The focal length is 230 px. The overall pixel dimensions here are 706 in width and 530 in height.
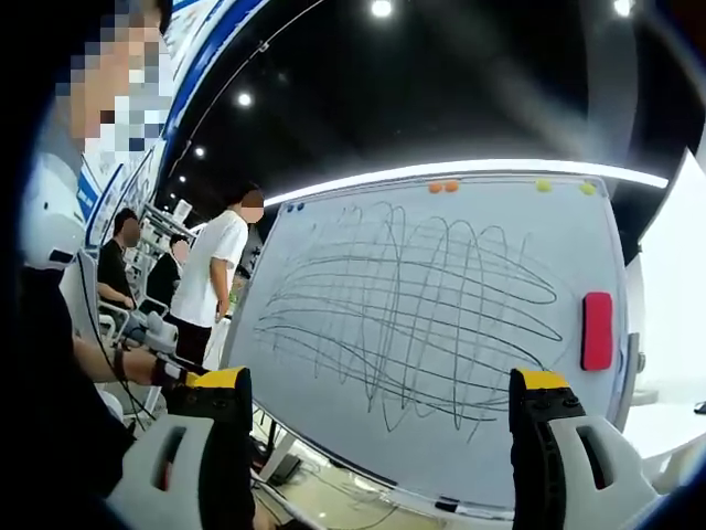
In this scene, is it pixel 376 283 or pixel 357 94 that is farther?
pixel 357 94

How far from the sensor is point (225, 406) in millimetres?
64

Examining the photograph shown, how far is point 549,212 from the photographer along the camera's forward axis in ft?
1.103

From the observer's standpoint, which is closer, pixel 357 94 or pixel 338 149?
pixel 357 94

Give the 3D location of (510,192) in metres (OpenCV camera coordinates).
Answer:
(0.274, -0.151, 0.391)

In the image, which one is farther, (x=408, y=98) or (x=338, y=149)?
(x=338, y=149)

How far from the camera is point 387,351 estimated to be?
0.372 meters

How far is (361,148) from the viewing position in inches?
92.92

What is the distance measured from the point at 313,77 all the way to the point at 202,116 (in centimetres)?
188.7

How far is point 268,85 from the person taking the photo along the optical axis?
1731 millimetres

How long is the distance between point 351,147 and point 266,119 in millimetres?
1132

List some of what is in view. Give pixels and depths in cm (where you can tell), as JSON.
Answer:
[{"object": "white shirt", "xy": [198, 269], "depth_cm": 102.5}, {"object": "red eraser", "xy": [597, 330]}, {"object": "large whiteboard", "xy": [331, 387], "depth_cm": 38.2}]

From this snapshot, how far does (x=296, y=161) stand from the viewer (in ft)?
8.942

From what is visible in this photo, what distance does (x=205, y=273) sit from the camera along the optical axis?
1037mm

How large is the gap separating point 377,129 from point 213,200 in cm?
370.5

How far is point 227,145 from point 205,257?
8.480ft

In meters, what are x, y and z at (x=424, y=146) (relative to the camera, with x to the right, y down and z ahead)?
(0.520, -1.247, 2.114)

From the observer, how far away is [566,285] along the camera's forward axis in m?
0.283
